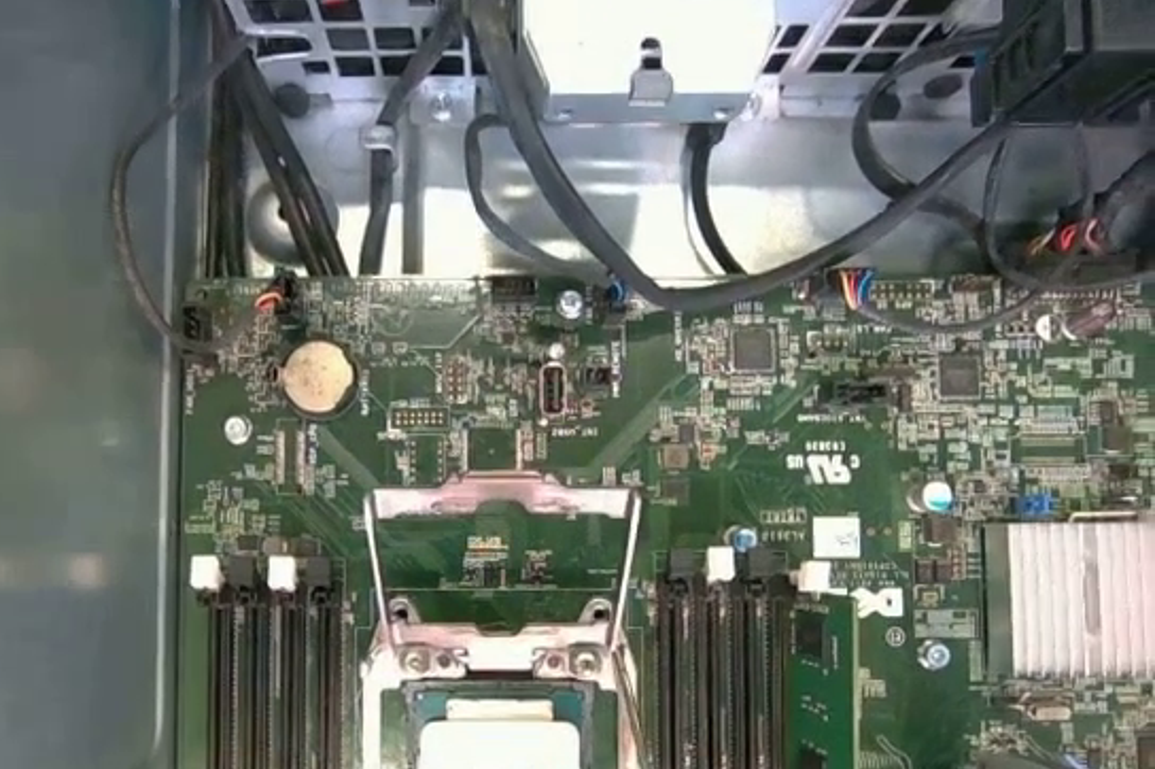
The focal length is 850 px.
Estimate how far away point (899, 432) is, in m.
0.24
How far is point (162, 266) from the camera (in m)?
0.23
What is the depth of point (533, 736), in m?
0.23
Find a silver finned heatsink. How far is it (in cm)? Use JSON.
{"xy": [1066, 585], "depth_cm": 22.4}
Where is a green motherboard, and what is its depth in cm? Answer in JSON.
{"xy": [826, 472], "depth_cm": 23.6}
